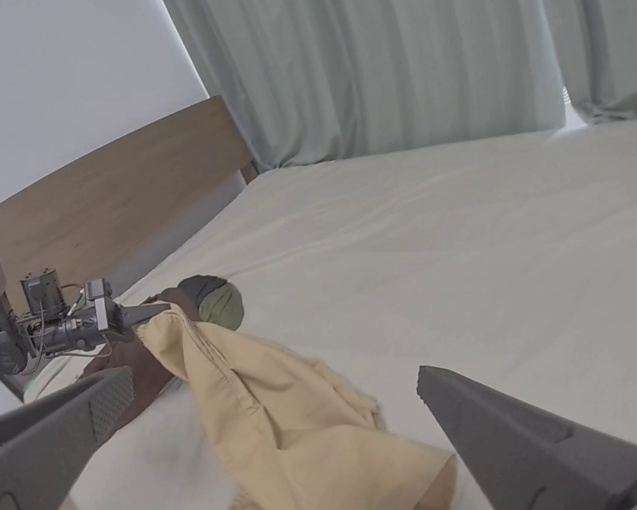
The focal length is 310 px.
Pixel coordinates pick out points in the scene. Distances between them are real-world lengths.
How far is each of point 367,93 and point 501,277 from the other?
944 mm

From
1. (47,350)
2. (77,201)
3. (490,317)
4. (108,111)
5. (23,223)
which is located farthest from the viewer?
(108,111)

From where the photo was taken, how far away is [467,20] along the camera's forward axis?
83.3 centimetres

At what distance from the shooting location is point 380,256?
2.333 feet

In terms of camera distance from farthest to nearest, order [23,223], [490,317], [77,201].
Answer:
[77,201], [23,223], [490,317]

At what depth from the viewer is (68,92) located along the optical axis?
83.8 centimetres

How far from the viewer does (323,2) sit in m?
0.98

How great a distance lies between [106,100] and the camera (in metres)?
0.98

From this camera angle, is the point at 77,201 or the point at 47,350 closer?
the point at 47,350

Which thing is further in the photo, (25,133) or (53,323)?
(25,133)

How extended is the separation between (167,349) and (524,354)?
19.72 inches

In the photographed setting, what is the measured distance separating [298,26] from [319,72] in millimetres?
214

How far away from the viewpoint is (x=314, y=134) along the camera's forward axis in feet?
4.49

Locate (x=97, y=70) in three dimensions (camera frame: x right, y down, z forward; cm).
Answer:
(-89.2, -74.3, 92.3)

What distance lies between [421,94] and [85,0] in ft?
4.88

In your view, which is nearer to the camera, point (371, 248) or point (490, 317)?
point (490, 317)

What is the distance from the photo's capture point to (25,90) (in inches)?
27.58

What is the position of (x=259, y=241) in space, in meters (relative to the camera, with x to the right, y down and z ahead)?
(-0.184, -0.041, 0.964)

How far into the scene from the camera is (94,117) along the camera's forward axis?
942 millimetres

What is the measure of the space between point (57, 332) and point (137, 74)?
1249 mm

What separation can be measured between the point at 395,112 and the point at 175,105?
1.01 m

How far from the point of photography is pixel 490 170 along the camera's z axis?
85.4cm

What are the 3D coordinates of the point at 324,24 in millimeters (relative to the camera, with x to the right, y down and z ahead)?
(48, -909, 1036)
